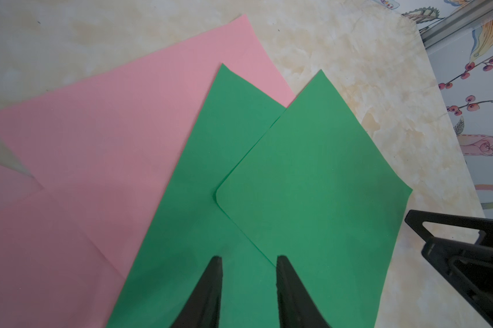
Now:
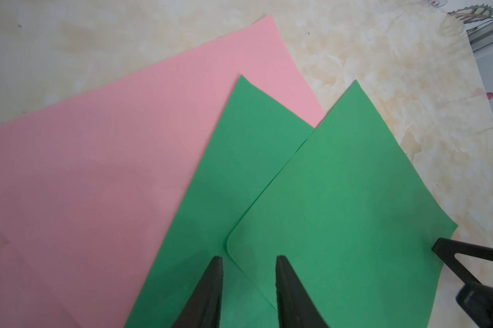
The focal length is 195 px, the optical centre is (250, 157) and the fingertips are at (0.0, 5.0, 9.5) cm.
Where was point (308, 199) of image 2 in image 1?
[282, 164]
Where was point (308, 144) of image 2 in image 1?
[281, 121]
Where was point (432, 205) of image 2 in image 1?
[391, 174]
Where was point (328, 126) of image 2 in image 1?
[298, 106]
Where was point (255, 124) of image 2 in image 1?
[236, 104]
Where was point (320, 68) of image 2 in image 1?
[289, 59]
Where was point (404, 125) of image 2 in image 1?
[364, 107]
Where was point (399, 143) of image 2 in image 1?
[360, 122]
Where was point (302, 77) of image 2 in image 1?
[274, 66]
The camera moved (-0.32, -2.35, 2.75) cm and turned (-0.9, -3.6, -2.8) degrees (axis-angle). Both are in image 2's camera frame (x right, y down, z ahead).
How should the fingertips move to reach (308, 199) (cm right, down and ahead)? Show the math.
Match in image 1: (282, 164)
Lens distortion: small
With the camera's turn undone = (282, 164) rotated by (0.9, 3.6, 2.8) degrees = (294, 163)
Disparity in y = 163 − 199 = -36 px
Pixels from centre = 163 − 157 = 6 px
Depth = (focal length × move down − pixels from centre × move ahead) ÷ disparity = (195 × (-2.35) − 6 × 2.75) ÷ (-36) = (-458.25 − 16.5) ÷ (-36) = -474.75 ÷ (-36) = 13.2 cm
Right of the camera ≈ 3.9 cm
Down from the camera ≈ 2.6 cm
From the fingertips = (right, down, depth) − fingertips = (3.9, 2.6, 13.2) − (0.0, 5.0, 9.5) = (3.9, -2.4, 3.7) cm
Between the fingers? no
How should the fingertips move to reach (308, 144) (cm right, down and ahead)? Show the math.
Match in image 1: (281, 121)
Lens distortion: small, but non-square pixels can throw off triangulation
Depth ≈ 15.0 cm
Right of the camera = (x − centre x) × depth ÷ focal length = (308 − 250) × 15.0 ÷ 195 = 4.5 cm
Down from the camera = (y − centre y) × depth ÷ focal length = (144 − 157) × 15.0 ÷ 195 = -1.0 cm
From the fingertips = (right, down, depth) − fingertips = (4.5, -1.0, 15.0) − (0.0, 5.0, 9.5) = (4.5, -6.0, 5.5) cm
Between the fingers? no
